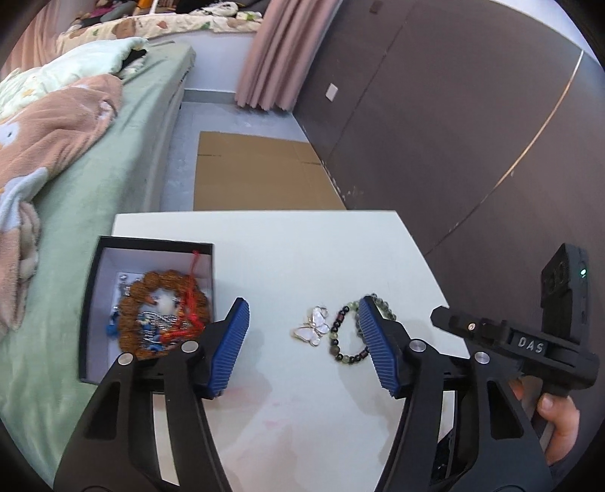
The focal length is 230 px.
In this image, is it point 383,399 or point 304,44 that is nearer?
point 383,399

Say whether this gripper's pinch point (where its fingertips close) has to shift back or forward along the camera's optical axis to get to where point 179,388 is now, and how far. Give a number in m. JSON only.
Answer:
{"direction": "back", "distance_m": 0.078}

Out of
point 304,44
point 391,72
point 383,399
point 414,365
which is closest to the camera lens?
point 414,365

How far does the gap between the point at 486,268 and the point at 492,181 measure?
9.99 inches

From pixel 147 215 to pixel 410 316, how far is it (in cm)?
35.7

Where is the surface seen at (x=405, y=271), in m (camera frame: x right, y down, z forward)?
(0.156, 0.044, 0.326)

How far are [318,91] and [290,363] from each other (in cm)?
153.4

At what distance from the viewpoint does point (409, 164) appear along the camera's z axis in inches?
30.12

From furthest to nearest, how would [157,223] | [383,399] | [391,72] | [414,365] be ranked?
[391,72], [157,223], [383,399], [414,365]

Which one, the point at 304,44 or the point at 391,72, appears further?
the point at 304,44

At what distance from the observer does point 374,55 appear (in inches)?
31.83

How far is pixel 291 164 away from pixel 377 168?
1.561 ft

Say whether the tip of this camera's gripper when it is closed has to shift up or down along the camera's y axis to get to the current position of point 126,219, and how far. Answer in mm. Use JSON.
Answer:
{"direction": "up", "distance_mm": 62}

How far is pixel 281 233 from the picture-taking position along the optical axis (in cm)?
28.8

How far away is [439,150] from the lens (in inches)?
25.16

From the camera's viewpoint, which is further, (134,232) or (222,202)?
(222,202)

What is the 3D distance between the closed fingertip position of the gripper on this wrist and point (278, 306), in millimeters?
107

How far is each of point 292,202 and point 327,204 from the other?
0.177 m

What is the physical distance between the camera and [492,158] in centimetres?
47.3

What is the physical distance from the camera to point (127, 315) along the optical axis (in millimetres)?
143

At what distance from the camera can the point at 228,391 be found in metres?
0.163

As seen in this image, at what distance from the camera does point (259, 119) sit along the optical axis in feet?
4.599

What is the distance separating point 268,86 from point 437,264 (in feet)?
4.666

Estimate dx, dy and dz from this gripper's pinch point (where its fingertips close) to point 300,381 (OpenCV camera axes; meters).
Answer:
(-0.002, 0.095, 0.060)

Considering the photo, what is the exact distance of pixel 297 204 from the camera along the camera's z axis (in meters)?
1.016

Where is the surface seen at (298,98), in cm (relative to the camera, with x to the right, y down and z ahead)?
(-3.3, -108.9, 152.1)

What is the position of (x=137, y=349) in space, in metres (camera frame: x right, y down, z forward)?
(-0.122, 0.079, 0.127)
